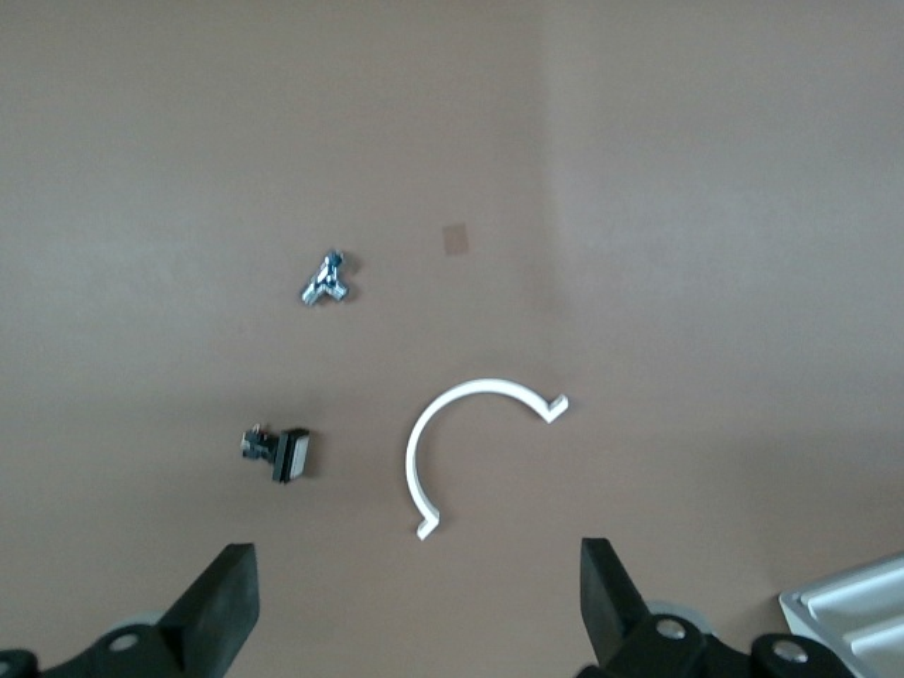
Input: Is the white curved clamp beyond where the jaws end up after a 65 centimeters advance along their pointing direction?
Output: No.
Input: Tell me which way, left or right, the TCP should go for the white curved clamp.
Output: Right.
